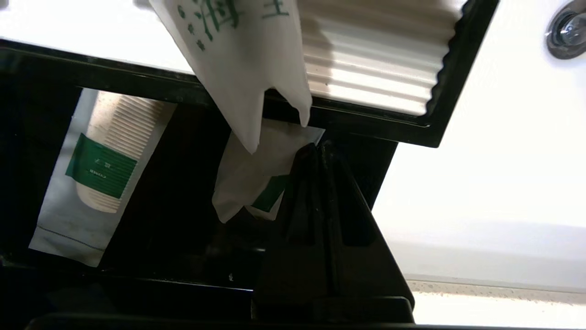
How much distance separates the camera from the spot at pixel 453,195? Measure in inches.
Maybe 13.2 in.
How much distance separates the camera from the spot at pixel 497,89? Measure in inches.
Maybe 11.7 in.
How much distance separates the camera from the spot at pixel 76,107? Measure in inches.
Maybe 5.5 in.
